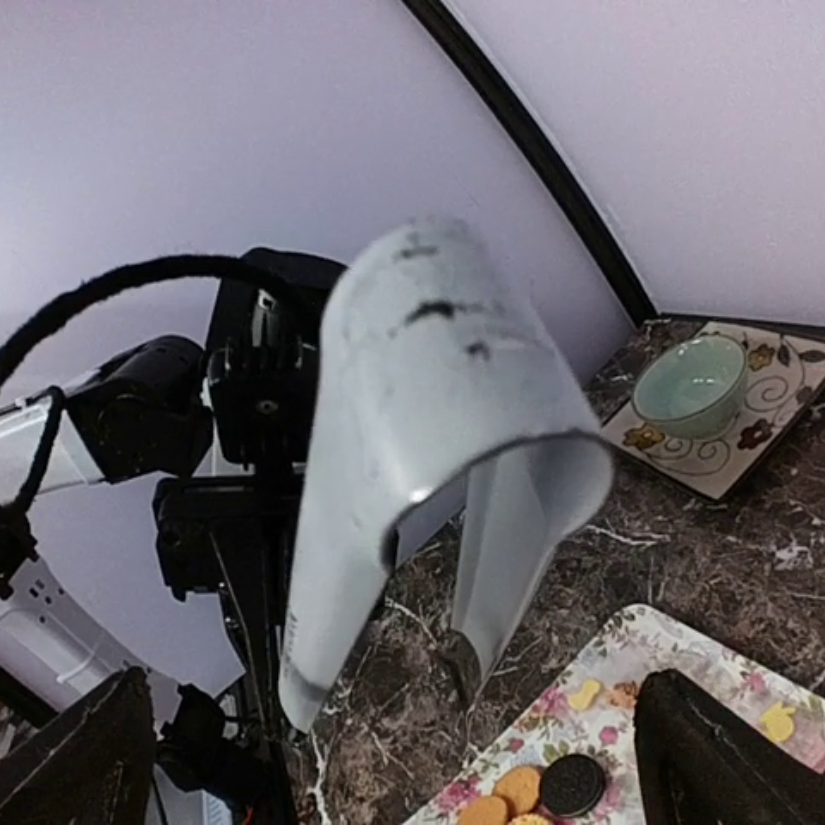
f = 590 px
Which side of the golden cookie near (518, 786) do I put my fingers on to slide it farther from the gripper, left or right, in the camera view?
Left.
If I nudge the golden cookie horizontally to decrease its separation from the gripper, does it move right or left?
Left.
